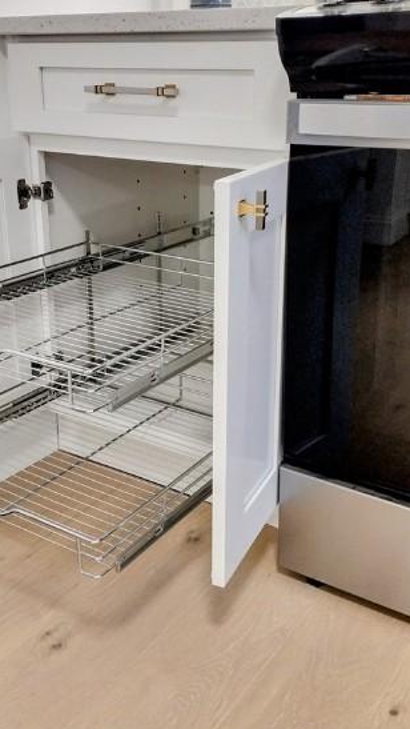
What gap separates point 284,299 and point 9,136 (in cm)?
70

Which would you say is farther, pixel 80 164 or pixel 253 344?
pixel 80 164

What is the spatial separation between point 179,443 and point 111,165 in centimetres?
66

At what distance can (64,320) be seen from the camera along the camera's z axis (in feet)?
5.35

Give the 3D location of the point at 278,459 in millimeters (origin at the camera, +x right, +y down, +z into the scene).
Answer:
(124, 158, 1244)

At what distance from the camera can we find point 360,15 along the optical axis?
0.92m

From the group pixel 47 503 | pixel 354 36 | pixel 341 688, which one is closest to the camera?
pixel 354 36

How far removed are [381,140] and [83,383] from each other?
73 cm

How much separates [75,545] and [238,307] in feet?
2.30

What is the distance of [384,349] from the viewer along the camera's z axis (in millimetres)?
1091

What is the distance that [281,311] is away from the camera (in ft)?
3.79

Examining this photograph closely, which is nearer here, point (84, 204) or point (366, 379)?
point (366, 379)

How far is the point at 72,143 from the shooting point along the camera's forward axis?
1410 mm

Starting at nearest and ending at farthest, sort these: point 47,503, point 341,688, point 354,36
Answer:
point 354,36 → point 341,688 → point 47,503

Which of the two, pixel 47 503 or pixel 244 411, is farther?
pixel 47 503

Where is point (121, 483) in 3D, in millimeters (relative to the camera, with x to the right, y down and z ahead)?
(-184, 260, 1634)

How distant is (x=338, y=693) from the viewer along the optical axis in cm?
111

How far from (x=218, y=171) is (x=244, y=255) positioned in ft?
3.31

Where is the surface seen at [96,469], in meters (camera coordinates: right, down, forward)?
(-0.25, 0.24, 1.69)

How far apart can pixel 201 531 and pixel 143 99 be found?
83cm

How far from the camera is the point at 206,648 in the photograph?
1192 millimetres

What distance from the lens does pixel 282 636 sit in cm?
122

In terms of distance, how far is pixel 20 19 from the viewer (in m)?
1.32
